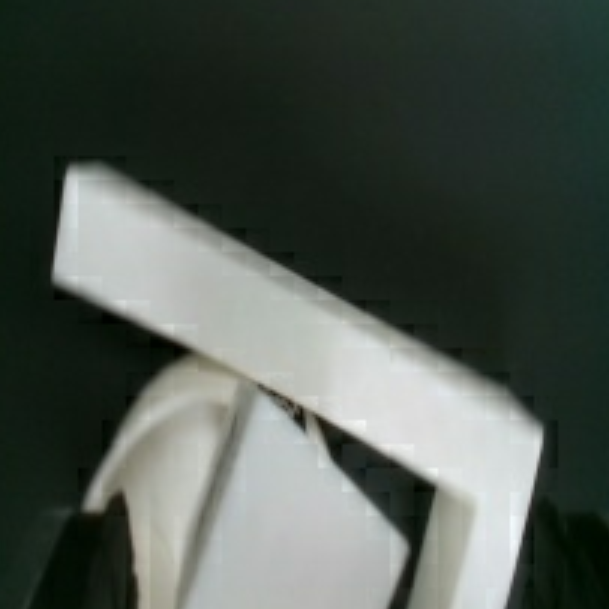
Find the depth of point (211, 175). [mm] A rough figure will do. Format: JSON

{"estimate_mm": 179}

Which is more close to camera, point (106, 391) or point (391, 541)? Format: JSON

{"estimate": "point (391, 541)"}

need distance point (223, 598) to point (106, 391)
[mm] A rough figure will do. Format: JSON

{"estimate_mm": 109}

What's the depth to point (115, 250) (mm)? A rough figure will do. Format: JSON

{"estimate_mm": 148}

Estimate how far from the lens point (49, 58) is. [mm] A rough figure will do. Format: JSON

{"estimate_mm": 169}

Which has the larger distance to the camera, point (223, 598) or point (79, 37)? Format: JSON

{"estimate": "point (79, 37)"}

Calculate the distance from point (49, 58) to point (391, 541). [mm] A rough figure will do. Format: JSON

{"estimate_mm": 152}

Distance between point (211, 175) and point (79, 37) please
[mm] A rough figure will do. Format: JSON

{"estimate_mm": 53}

